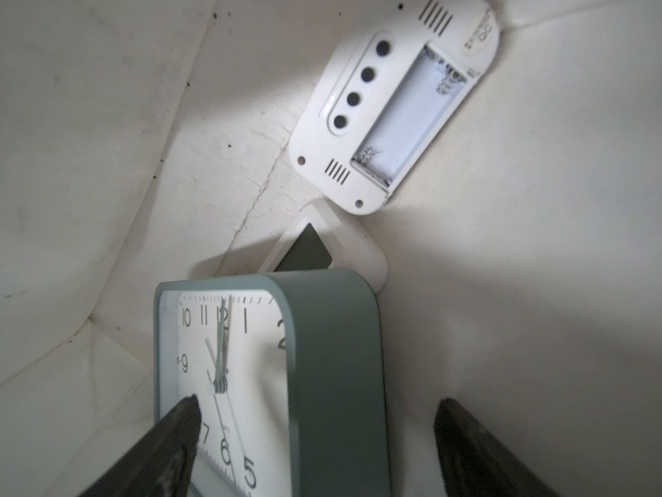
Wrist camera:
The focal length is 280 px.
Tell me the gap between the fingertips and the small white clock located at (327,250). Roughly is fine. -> 5 cm
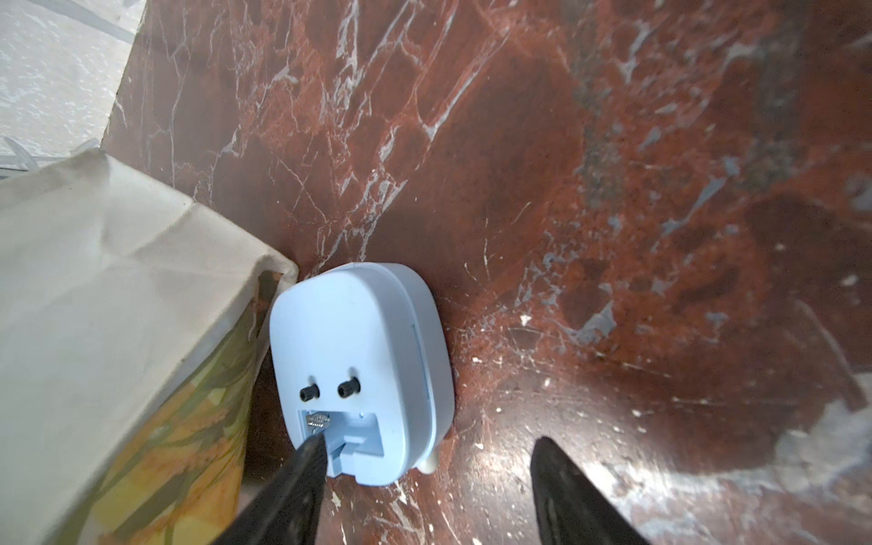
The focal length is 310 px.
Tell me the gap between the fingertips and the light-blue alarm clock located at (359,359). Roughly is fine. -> 5 cm
